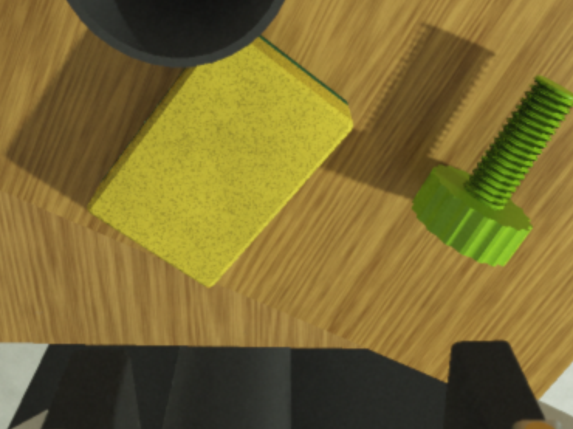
The fingertips would draw even with the bolt @ (483, 197) after a forward move of 16.1 cm.
The axial distance from the jaws to the sponge @ (220, 158) is 16.6 cm.
The camera sees pixel (262, 27) at a depth of 20.8 cm.
The bolt @ (483, 197) is positioned to the gripper's right.
Along where the gripper points, the separation between its tips and pixel (239, 243) is 16.6 cm.
The gap from the gripper tips to pixel (147, 225) is around 18.6 cm.
